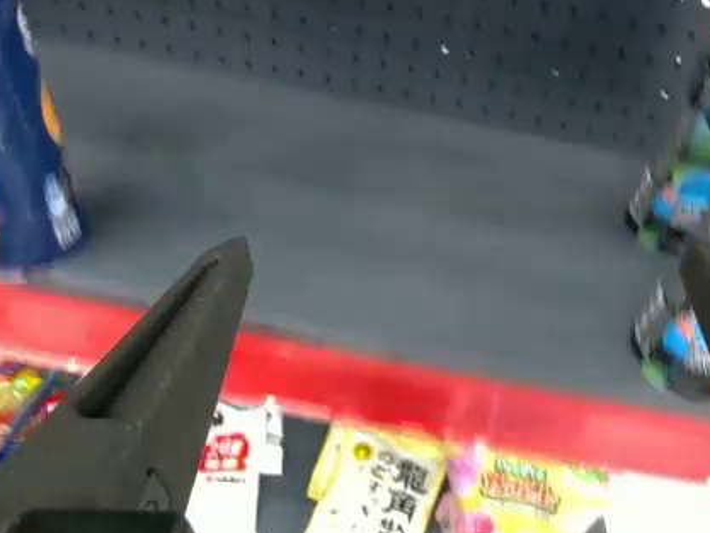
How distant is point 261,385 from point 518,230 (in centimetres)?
21.3

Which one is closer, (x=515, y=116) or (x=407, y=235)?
(x=407, y=235)

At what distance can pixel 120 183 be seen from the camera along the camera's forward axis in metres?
0.408

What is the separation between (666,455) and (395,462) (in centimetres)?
43.3

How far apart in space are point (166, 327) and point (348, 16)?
18.27 inches

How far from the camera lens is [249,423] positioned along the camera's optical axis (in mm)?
687

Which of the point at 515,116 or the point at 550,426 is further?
the point at 515,116

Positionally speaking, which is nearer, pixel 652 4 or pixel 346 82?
pixel 652 4

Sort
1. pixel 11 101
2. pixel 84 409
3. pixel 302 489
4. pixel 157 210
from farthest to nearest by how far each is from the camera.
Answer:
pixel 302 489
pixel 157 210
pixel 11 101
pixel 84 409

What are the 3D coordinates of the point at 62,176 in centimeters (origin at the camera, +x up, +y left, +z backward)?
(4.6, 14.9, -31.0)

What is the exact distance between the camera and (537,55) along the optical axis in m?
0.479

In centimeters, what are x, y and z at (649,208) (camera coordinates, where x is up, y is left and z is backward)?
(4.2, -21.6, -38.9)

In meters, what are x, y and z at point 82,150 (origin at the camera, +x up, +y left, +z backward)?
(0.084, 0.196, -0.438)

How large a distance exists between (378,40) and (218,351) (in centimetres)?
45.5

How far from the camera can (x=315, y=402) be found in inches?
12.25

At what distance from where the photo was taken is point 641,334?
1.014 feet

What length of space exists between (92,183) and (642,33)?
0.442 meters

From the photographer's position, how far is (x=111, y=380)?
0.086 meters

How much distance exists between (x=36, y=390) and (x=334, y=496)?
1.266ft

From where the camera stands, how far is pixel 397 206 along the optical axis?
1.354 feet

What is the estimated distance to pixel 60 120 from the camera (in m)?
0.472

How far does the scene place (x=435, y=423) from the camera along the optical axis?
30.7 cm

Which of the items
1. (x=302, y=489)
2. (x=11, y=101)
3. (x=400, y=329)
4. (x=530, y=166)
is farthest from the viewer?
(x=302, y=489)
